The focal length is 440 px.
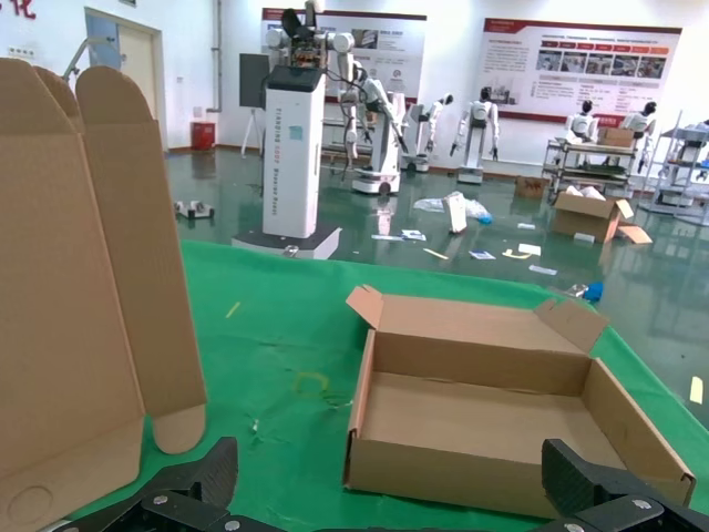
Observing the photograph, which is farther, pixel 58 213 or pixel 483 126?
pixel 483 126

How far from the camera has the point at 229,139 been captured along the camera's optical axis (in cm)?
562.4

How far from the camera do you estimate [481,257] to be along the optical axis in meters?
3.076

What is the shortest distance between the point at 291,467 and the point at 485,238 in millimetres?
3384

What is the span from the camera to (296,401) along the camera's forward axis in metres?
0.435

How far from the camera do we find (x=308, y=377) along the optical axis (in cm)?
47.6

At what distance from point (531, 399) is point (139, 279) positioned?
0.405 metres

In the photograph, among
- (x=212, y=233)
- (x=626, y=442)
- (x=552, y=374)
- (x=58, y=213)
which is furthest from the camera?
(x=212, y=233)

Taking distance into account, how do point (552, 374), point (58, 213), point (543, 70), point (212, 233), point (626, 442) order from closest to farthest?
point (58, 213), point (626, 442), point (552, 374), point (212, 233), point (543, 70)

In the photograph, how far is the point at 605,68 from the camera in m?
4.949

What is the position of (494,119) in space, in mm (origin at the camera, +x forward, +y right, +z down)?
(5038, 1605, -1742)

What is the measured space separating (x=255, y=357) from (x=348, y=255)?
2452 mm

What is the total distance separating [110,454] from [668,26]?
6.352 m

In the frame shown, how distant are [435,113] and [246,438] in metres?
5.446

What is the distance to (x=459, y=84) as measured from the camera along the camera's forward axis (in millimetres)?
5310

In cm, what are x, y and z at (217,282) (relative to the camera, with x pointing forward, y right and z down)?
(69.9, -22.4, 2.2)

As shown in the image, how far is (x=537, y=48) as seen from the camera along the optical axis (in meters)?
5.042

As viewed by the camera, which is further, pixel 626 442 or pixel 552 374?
pixel 552 374

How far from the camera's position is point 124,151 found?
29.7 cm

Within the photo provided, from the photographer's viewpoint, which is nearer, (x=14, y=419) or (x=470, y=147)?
(x=14, y=419)

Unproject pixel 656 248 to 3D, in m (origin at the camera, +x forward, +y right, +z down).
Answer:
(3.599, 2.509, -0.166)

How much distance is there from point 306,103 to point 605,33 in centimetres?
439.2

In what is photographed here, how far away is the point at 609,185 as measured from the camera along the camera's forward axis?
4.558 meters
